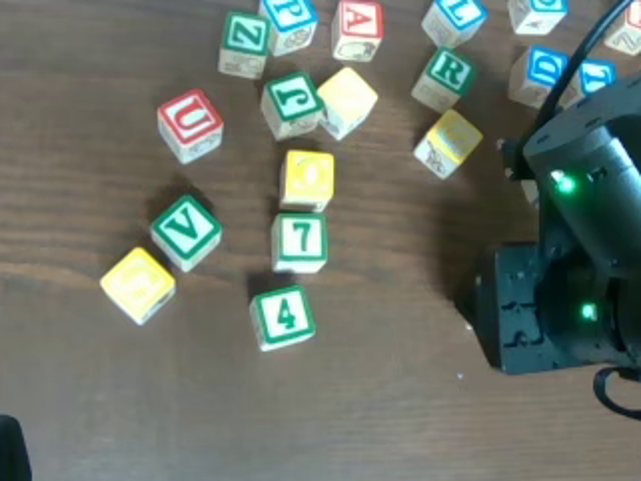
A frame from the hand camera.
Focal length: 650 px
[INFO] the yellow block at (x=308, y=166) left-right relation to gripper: Left.
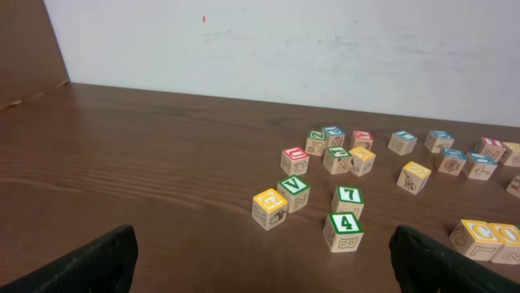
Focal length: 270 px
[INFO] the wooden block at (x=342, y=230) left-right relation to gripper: Right.
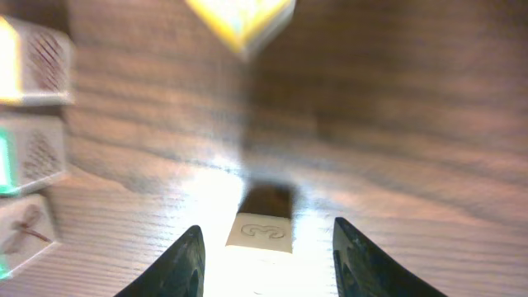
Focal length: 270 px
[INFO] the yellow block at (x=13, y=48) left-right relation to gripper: Left.
